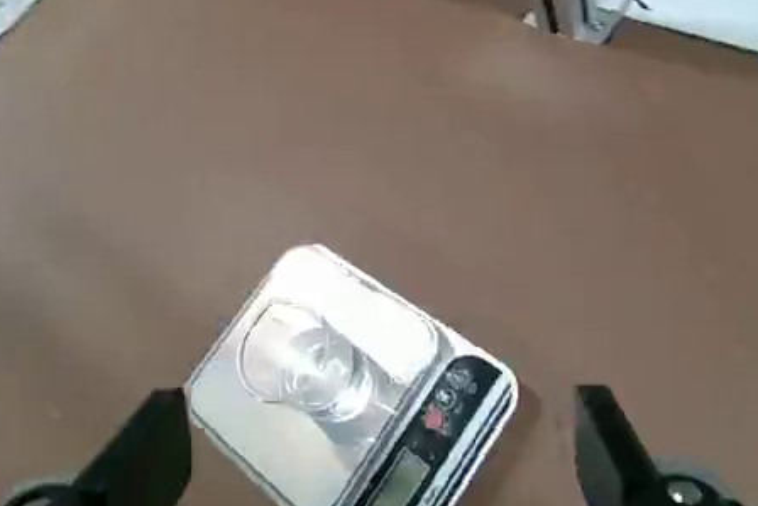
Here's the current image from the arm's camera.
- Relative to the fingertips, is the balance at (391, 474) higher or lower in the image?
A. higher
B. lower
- B.
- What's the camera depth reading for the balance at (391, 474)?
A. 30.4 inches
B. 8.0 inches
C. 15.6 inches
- C.
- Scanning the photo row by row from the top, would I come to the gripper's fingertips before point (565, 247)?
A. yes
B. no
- B.
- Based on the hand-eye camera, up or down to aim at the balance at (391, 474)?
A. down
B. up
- A.
